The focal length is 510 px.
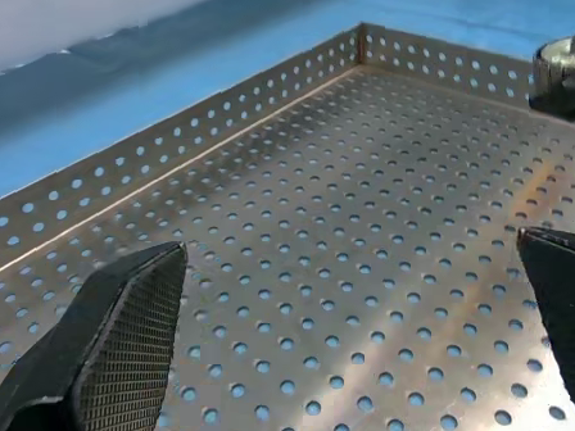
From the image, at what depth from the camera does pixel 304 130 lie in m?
0.39

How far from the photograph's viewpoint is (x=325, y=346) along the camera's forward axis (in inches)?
9.43

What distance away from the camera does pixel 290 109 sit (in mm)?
418

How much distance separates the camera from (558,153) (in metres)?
0.34

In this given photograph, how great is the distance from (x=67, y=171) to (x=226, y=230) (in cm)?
10.4

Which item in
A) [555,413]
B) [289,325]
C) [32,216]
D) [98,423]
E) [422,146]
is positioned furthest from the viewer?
[422,146]

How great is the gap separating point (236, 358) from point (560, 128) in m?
0.29

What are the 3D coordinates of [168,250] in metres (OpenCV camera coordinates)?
(-0.022, 0.007, 0.097)

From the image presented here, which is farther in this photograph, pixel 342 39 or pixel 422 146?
pixel 342 39

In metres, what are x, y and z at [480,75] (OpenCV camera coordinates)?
(0.158, -0.115, 0.403)

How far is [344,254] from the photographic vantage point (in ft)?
0.94

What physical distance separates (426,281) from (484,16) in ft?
1.44

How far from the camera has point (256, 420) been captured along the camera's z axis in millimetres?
215

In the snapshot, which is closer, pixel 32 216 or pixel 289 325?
pixel 289 325

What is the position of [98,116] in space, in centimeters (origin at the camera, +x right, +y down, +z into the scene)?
(-16.8, -8.8, 45.0)

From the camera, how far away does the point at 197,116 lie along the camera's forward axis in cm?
35.9

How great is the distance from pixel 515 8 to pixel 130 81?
458mm

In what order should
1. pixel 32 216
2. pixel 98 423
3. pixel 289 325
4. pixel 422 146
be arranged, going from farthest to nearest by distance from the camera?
pixel 422 146 > pixel 32 216 > pixel 289 325 > pixel 98 423

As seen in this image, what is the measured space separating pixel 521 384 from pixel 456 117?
0.751 ft

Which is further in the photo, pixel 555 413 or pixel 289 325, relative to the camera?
pixel 289 325

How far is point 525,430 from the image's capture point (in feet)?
0.66

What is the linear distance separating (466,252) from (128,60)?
0.42m

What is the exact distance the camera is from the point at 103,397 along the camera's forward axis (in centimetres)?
6.8
